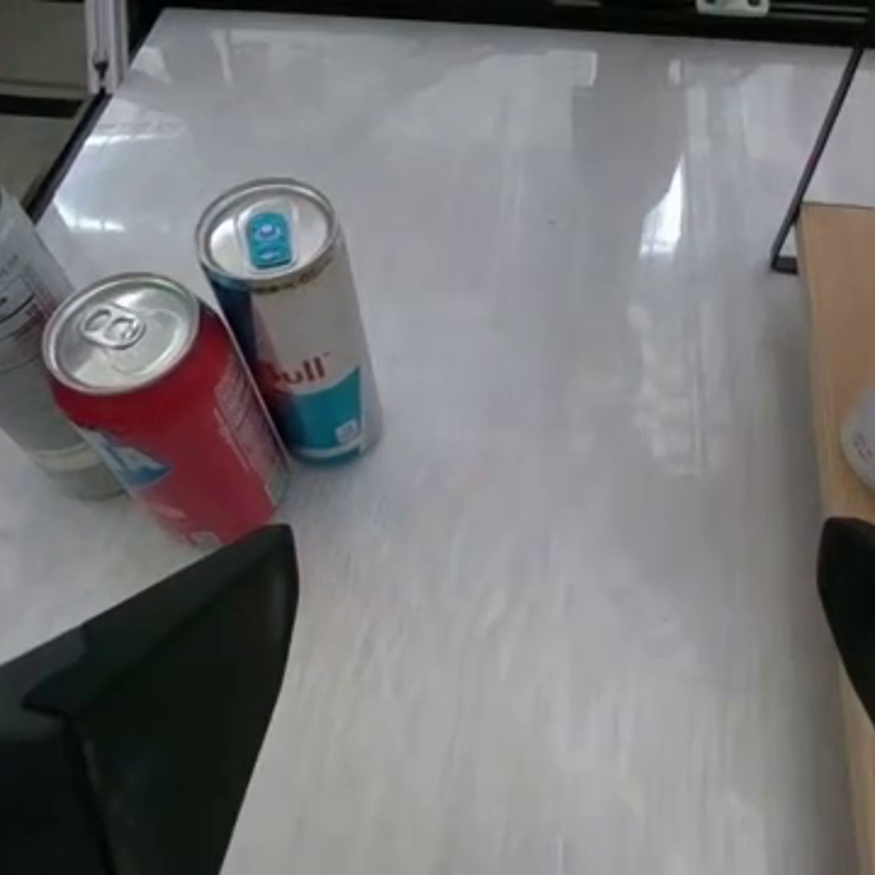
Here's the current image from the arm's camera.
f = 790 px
Question: How wide must the gripper open to fit around the silver lid near column 122, row 329? A rough figure will do. Don't use digits.
Answer: Two inches

Question: Would you mind estimating how wide the slim silver-and-blue aluminium can near column 268, row 239 is? A rough figure will do. Don't use digits.
Answer: Two inches

